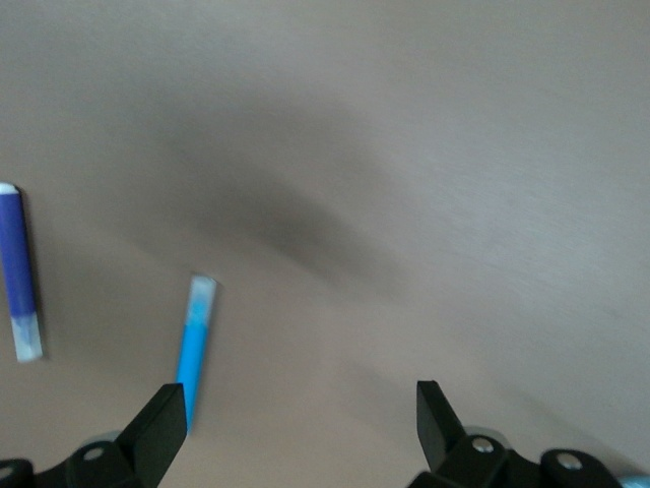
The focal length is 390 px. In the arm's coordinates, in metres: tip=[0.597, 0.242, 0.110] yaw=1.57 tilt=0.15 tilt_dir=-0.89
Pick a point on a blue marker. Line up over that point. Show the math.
Blue marker: at (14, 249)
Going straight down, the gripper lands at: (328, 299)
Gap right in the picture ≈ -0.222 m
Gap up in the picture ≈ 0.036 m
Picture right, in the arm's axes = (cos(yaw), sin(yaw)) = (cos(1.57), sin(1.57)) = (0.001, 1.000)
Picture up, in the arm's axes = (-sin(yaw), cos(yaw)) = (-1.000, 0.001)
Move = gap right × picture right + gap up × picture up = -0.222 × (0.001, 1.000) + 0.036 × (-1.000, 0.001) = (-0.036, -0.222) m
Goal = tip + move = (0.597, 0.242) + (-0.036, -0.222) = (0.561, 0.020) m
Length of the move = √((-0.036)² + (-0.222)²) = 0.225 m
Lined up already (within 0.02 m)? 0.225 ≥ 0.02, so no
